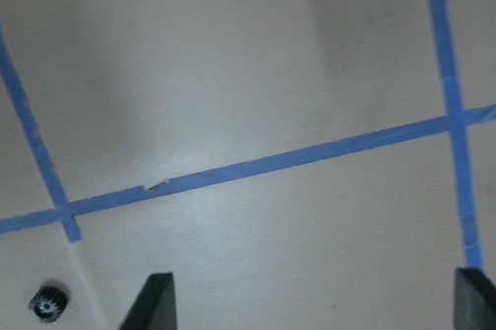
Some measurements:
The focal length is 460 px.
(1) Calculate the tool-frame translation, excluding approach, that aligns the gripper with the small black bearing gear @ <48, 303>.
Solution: 16.6 centimetres left; 8.4 centimetres down
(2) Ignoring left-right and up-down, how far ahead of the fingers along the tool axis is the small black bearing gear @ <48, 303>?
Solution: 13.8 centimetres
